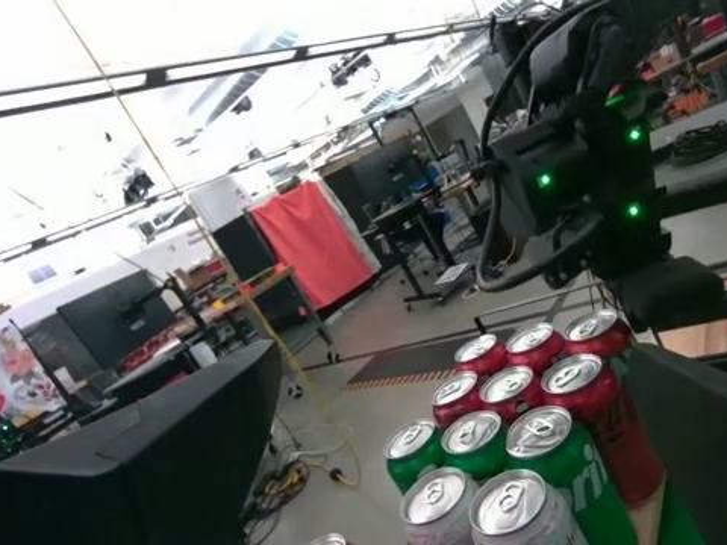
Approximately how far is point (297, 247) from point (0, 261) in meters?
2.635

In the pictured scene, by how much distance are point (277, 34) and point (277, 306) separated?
7.629ft

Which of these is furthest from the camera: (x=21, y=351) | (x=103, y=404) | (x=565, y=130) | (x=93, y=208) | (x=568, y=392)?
(x=93, y=208)

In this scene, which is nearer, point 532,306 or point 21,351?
point 532,306

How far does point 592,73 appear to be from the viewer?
31.8cm

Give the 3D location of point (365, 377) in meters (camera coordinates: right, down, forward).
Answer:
(0.028, 0.788, 3.688)

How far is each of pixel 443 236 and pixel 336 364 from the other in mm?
1553

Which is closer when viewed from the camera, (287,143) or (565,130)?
(565,130)

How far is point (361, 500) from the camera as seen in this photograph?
229.6 cm

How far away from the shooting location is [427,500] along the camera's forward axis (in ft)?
1.157

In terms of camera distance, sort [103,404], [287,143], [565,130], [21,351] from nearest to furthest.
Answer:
[565,130] < [103,404] < [21,351] < [287,143]

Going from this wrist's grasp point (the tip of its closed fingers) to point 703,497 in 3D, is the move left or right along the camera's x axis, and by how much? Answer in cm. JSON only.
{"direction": "right", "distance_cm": 3.7}

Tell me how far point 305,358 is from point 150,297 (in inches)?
78.77

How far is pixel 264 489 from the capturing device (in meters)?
2.942

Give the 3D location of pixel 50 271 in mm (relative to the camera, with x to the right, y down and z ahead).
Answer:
(-2856, -6, 4781)

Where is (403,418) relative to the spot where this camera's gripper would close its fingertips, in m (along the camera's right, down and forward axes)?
(0.215, 0.817, 2.684)

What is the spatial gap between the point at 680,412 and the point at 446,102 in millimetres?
5599

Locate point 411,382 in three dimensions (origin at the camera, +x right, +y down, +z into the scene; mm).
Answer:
(319, 716, 3184)

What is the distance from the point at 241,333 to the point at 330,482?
2.550m

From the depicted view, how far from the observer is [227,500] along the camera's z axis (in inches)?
3.31

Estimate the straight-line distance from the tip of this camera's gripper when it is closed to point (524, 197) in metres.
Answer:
0.259

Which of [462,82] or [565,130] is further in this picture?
[462,82]

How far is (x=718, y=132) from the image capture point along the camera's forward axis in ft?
2.639

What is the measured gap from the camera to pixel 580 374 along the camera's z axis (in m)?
0.387

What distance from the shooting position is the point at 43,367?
13.432 feet

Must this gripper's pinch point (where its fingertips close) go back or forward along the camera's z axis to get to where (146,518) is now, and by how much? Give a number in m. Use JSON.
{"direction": "back", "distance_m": 0.044}

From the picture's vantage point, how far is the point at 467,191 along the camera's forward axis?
4653 mm
